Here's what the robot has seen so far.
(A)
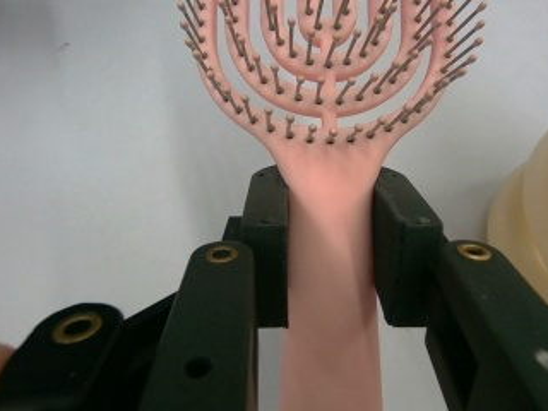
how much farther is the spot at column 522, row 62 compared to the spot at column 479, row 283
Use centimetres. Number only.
17.4

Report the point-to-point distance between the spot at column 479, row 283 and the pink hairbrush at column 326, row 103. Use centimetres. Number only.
5.4

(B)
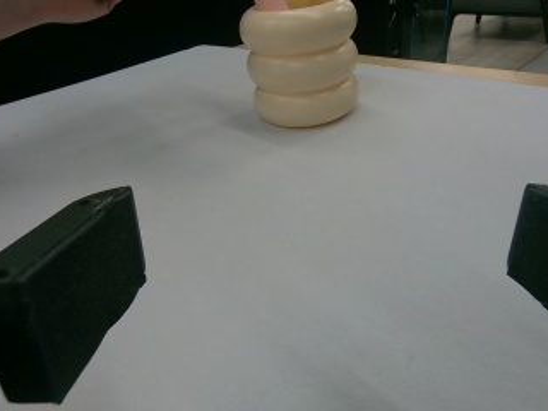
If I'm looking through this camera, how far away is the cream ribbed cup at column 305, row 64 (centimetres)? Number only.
30.8

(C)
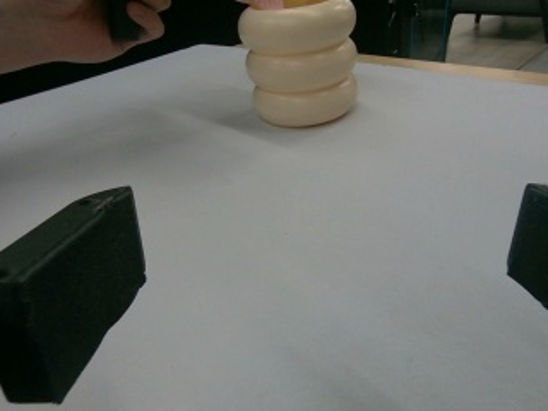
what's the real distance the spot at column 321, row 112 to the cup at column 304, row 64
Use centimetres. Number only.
4.4

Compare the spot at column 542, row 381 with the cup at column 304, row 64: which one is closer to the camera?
spot at column 542, row 381

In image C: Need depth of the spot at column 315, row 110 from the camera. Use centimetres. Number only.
32.9

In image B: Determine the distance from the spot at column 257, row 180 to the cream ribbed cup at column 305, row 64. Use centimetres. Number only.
11.0

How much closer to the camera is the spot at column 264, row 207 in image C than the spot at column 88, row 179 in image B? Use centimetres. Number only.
7.6

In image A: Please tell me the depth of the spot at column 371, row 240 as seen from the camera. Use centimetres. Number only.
9.5

